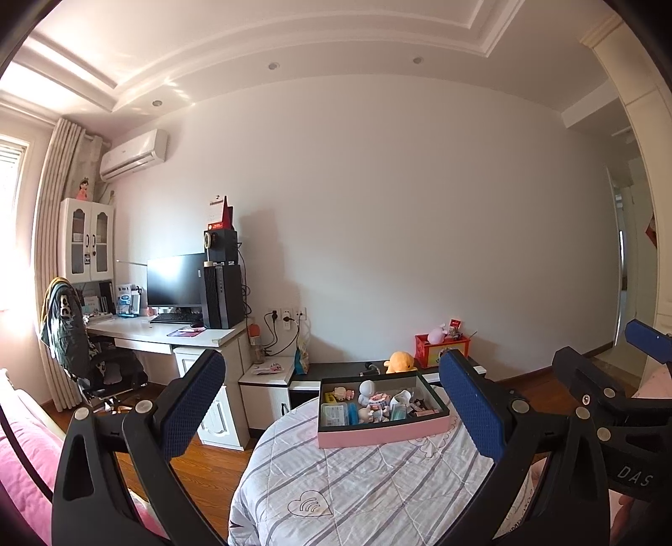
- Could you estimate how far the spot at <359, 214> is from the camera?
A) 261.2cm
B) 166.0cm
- B)
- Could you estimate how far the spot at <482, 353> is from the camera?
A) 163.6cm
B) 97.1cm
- A)
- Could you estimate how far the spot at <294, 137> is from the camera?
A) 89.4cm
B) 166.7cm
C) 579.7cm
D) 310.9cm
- B)
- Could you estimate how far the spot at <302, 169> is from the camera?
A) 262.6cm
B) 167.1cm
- B)
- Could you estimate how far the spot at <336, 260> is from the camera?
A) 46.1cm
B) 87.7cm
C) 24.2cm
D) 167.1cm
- D)
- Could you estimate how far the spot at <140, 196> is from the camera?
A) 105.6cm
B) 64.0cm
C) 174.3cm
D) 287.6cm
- C)
